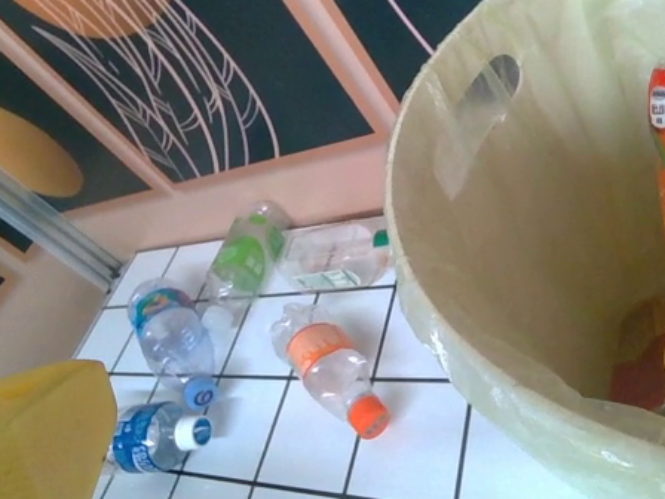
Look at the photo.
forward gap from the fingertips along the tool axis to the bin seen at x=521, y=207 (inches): 8.2
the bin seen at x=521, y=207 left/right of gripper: right
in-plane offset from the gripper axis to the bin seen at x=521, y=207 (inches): 3.0 right, then 3.4 down
